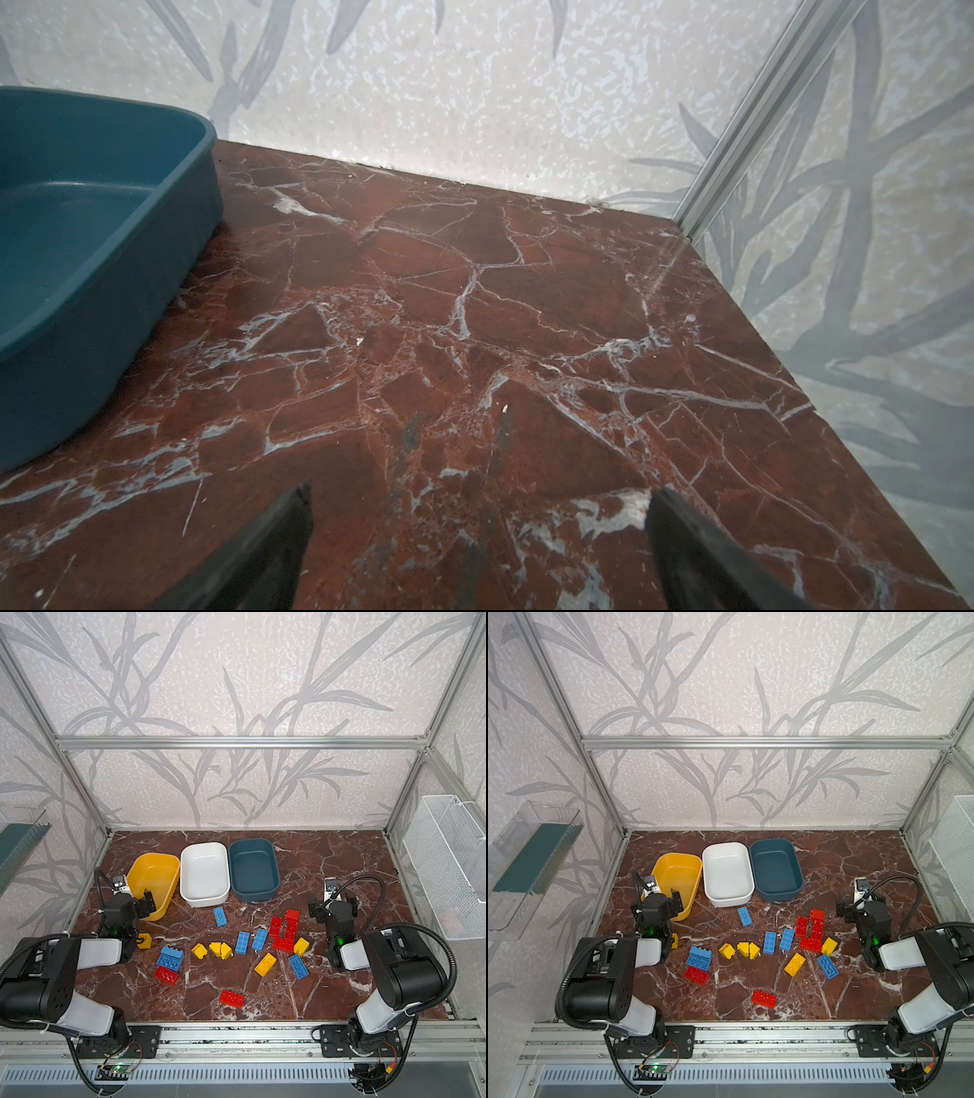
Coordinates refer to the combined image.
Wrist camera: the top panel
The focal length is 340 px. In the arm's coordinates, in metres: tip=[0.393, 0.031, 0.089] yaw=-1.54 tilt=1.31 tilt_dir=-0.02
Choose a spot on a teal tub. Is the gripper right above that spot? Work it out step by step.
Teal tub: pixel (79, 237)
Spot straight below the gripper: (438, 581)
Error right in the image ~ -0.261 m
Error up in the image ~ 0.173 m
Image right, in the arm's axes = (cos(yaw), sin(yaw)) = (cos(-1.54), sin(-1.54)) = (0.031, -1.000)
Image up, in the arm's axes = (-sin(yaw), cos(yaw)) = (1.000, 0.031)
Move = error right * image right + error up * image up = -0.261 * (0.031, -1.000) + 0.173 * (1.000, 0.031) = (0.165, 0.266) m
New position = tip + move = (0.393, 0.031) + (0.165, 0.266) = (0.558, 0.297) m
Length of the move = sqrt(0.165**2 + 0.266**2) = 0.313 m
Lined up (within 0.02 m)? 0.313 >= 0.02, so no
